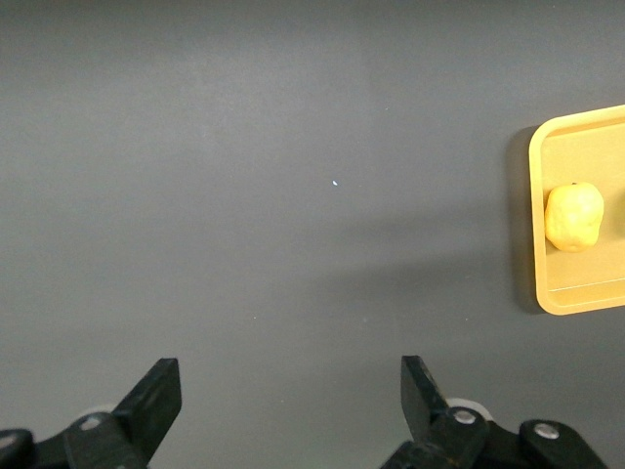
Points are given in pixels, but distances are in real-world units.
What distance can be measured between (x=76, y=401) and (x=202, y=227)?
353mm

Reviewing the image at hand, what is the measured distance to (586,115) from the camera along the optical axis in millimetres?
456

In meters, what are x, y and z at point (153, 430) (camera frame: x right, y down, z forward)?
(-0.055, 0.065, 0.127)

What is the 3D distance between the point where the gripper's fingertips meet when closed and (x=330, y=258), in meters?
0.367

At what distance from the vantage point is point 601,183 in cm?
49.5

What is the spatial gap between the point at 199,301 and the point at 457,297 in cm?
37.0

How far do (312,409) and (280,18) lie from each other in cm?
55.0

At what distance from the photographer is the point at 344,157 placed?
49.7cm

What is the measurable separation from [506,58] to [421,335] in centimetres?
38.5

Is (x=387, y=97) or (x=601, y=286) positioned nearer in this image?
(x=387, y=97)

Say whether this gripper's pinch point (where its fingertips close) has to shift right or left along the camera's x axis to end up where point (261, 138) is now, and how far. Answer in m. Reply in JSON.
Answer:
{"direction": "left", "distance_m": 0.060}

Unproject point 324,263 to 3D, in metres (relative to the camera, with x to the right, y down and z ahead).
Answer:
(0.013, 0.034, 0.530)

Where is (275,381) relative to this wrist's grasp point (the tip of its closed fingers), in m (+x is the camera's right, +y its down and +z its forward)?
(-0.050, 0.155, 0.409)

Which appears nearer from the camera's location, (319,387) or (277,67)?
(277,67)

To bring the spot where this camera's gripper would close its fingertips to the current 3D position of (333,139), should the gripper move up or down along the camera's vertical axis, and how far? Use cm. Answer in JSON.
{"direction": "up", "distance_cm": 19.1}

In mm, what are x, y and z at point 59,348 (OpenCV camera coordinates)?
(-387, 165, 566)

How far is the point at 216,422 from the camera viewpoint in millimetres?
591

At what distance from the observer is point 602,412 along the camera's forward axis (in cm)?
57.8

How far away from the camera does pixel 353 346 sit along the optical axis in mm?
558

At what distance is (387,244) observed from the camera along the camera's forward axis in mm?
523

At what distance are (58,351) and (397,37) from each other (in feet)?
2.142

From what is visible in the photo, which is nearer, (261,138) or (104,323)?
(261,138)

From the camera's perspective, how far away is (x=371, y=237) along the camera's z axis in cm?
52.1

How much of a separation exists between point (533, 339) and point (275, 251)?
399 mm

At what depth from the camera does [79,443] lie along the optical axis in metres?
0.097
